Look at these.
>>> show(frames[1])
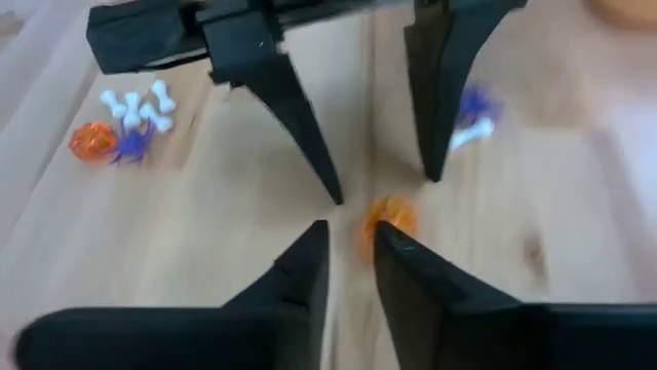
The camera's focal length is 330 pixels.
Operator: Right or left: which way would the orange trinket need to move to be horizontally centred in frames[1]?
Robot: right
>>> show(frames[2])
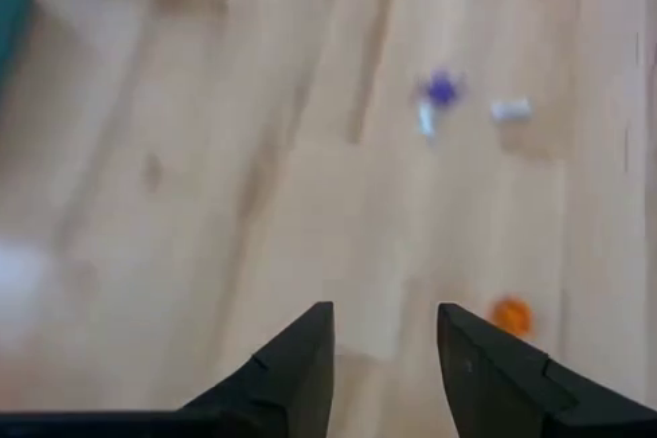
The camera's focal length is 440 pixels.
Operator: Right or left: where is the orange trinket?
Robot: right
